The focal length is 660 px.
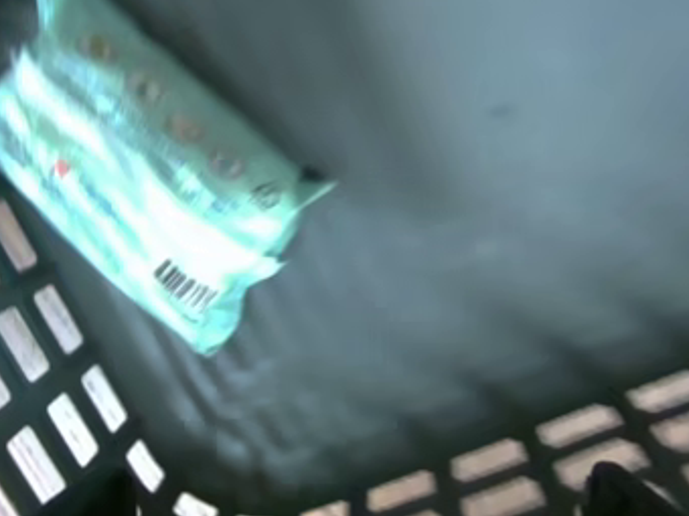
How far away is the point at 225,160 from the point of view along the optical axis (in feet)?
0.75

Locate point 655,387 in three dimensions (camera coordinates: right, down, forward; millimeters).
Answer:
(118, 49, 247)

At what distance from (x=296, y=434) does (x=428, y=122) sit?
0.14 metres

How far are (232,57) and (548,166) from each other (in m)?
0.12

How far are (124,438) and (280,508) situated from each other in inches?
2.85

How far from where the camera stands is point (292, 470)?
28.2 cm

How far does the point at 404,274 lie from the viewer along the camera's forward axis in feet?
0.85

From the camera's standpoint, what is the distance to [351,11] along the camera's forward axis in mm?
236

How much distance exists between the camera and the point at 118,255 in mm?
236

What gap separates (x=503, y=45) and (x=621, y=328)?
11.9cm

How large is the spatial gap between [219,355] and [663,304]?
17.8 centimetres

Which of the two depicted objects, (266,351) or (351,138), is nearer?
(351,138)

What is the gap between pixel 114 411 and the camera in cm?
26.5

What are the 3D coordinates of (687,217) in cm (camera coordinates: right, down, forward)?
(13.0, -1.5, 24.7)

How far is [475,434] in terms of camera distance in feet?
0.87

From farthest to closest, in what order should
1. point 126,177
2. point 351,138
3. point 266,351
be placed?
point 266,351 > point 351,138 > point 126,177

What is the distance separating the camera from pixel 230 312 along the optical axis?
0.25 meters

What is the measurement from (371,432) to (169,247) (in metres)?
0.12

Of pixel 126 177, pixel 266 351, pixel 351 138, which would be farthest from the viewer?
pixel 266 351

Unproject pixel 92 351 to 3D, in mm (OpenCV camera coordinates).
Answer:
(-101, 37, 264)

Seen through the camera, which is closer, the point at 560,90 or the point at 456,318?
the point at 560,90

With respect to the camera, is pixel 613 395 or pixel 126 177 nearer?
pixel 126 177

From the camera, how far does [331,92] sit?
24.4 centimetres
